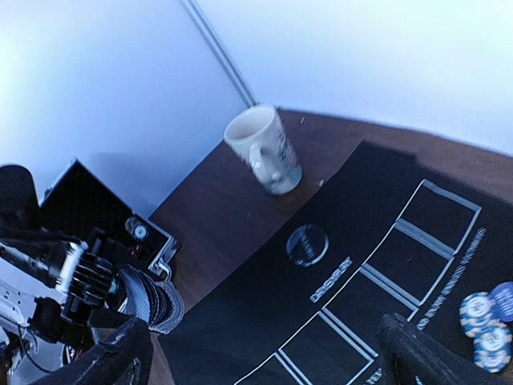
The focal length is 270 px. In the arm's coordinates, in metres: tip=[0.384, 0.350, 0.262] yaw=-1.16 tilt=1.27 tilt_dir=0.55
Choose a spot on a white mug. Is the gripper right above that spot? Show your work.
White mug: pixel (255, 135)
Going straight down, the gripper lands at: (356, 383)
Offset right in the picture ≈ -0.049 m
Offset up in the picture ≈ 0.310 m
Picture right, in the arm's axes = (cos(yaw), sin(yaw)) = (cos(-1.16), sin(-1.16)) = (0.399, -0.917)
Picture up, in the arm's axes = (-sin(yaw), cos(yaw)) = (0.917, 0.399)
Move = offset right × picture right + offset up × picture up = -0.049 × (0.399, -0.917) + 0.310 × (0.917, 0.399) = (0.265, 0.169) m
Goal = tip + move = (0.384, 0.350) + (0.265, 0.169) = (0.649, 0.519) m
Length of the move = √(0.265² + 0.169²) = 0.314 m
Lined up (within 0.02 m)? 0.314 ≥ 0.02, so no
